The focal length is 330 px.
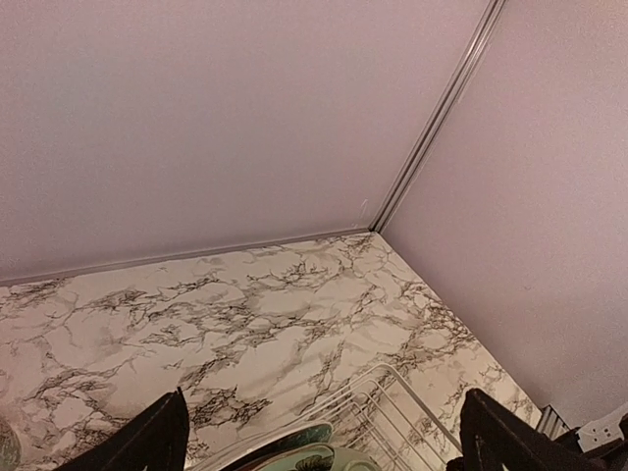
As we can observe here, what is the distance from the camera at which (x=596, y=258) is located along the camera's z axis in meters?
0.554

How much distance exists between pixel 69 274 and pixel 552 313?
3.312 ft

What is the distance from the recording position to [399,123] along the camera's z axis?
757mm

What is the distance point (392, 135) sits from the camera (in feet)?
2.537

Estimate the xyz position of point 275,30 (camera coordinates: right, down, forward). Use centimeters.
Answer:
(-6.9, -32.1, 43.2)

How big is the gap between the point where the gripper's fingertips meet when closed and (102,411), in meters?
0.411

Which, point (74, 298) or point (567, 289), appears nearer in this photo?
point (74, 298)

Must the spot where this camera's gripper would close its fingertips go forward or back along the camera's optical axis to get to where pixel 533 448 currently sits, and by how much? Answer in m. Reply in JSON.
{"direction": "back", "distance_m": 0.038}

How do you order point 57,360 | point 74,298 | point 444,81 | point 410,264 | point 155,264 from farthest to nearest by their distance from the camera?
point 410,264, point 444,81, point 155,264, point 74,298, point 57,360

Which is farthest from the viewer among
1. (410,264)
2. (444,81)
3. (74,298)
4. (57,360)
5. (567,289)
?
(410,264)

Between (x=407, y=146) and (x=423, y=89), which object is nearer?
(x=423, y=89)

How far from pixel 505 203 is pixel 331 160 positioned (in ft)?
1.421

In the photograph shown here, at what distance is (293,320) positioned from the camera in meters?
0.598

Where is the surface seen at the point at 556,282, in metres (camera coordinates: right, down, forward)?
(0.547, 0.093, 0.630)

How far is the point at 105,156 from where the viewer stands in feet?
1.342

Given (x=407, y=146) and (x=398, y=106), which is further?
(x=407, y=146)

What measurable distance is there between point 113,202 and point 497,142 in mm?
825

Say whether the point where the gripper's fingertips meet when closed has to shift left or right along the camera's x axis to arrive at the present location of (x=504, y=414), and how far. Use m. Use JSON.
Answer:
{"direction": "right", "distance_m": 0.049}

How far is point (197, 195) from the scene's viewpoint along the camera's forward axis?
0.566 m

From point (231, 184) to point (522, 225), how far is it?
65.4 centimetres

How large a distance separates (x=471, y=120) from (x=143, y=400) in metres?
0.900

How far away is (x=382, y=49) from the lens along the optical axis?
56.9cm

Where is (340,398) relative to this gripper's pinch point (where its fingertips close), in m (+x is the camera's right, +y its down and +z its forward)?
(0.033, 0.203, 0.407)

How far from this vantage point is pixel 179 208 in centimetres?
55.7

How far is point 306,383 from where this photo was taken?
0.502 metres

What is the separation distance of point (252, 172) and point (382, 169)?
0.380 metres

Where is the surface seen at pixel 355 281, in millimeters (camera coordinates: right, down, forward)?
(82, 91, 761)
